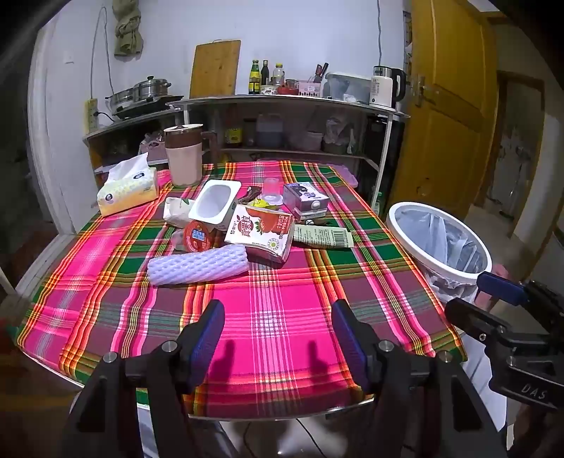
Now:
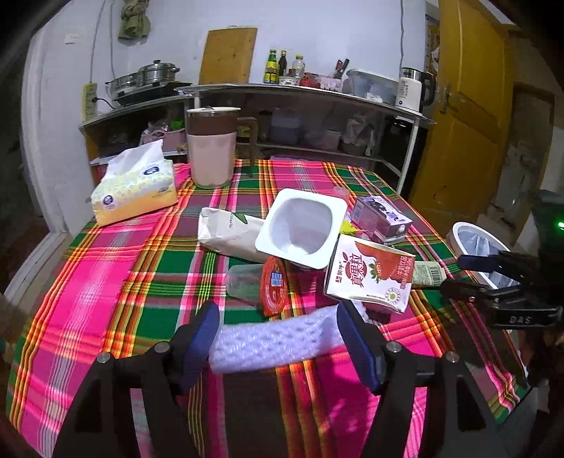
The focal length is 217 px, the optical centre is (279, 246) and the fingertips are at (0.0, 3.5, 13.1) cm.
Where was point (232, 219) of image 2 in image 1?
[181, 202]
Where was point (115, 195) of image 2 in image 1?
[114, 194]
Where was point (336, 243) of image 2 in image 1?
[232, 209]
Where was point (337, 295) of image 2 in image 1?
[229, 241]
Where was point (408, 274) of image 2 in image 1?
[284, 228]
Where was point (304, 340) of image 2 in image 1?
[200, 264]
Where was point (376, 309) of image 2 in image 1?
[266, 256]
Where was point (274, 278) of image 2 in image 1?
[196, 234]
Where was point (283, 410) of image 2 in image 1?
[185, 311]
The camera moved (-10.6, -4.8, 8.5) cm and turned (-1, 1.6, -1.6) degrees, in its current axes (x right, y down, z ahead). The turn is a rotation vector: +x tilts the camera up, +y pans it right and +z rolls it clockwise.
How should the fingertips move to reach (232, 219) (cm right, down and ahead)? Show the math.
Match in image 1: (181, 202)
Lens distortion: too large to triangulate
Depth by eye ≈ 20.3 cm
Right of the camera = (x - centre x) × depth / focal length = (232 - 279) × 20.3 / 217 = -4.4 cm
Down from the camera = (y - centre y) × depth / focal length = (219 - 246) × 20.3 / 217 = -2.5 cm
Offset = (right, down, depth) - fingertips = (-4.4, -2.5, 20.3) - (0.0, 3.5, 13.1) = (-4.4, -6.0, 7.2) cm
Between the fingers? no
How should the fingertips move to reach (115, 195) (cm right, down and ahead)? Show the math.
Match in image 1: (114, 194)
Lens distortion: too large to triangulate
Depth by eye ≈ 22.9 cm
Right of the camera ≈ -22.5 cm
Down from the camera ≈ -7.0 cm
Offset = (right, down, depth) - fingertips = (-22.5, -7.0, 22.9) - (0.0, 3.5, 13.1) = (-22.5, -10.5, 9.8) cm
Between the fingers? no
